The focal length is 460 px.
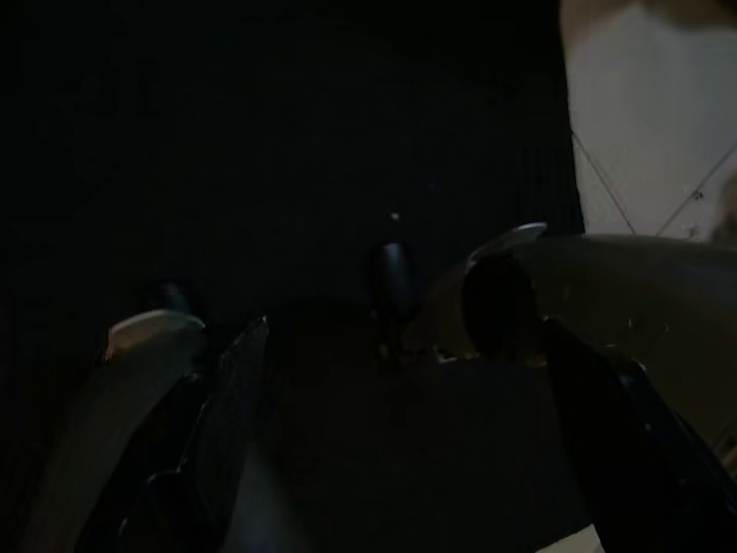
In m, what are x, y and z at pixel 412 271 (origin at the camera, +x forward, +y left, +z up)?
(0.688, -0.063, 0.008)

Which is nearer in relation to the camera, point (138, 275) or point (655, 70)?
point (138, 275)

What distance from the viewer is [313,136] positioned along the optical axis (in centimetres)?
64.0

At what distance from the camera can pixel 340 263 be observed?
2.144 ft

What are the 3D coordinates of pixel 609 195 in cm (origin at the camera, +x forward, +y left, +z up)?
(83.5, -43.8, 14.9)

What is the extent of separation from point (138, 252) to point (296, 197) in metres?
0.214

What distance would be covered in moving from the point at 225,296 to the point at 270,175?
0.569ft

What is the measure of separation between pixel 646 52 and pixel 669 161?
213mm

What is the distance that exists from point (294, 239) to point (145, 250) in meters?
0.189

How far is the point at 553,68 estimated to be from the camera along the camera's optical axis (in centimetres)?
79.6

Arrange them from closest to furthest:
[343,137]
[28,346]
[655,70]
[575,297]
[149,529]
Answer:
[149,529] → [575,297] → [28,346] → [343,137] → [655,70]

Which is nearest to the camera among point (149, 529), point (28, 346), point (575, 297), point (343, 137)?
point (149, 529)

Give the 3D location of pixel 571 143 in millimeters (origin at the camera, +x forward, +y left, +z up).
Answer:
(805, -355, 235)

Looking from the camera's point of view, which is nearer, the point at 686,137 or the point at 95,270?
the point at 95,270

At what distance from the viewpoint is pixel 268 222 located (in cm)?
62.2

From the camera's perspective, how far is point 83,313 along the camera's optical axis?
555mm

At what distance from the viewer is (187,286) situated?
59.4 centimetres

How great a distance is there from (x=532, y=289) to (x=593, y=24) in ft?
2.626

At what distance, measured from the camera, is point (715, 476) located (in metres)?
0.064

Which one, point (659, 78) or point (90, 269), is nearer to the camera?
point (90, 269)

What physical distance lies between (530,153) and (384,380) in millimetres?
449

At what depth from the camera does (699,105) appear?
917mm

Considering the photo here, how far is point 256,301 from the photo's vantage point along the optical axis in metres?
0.620
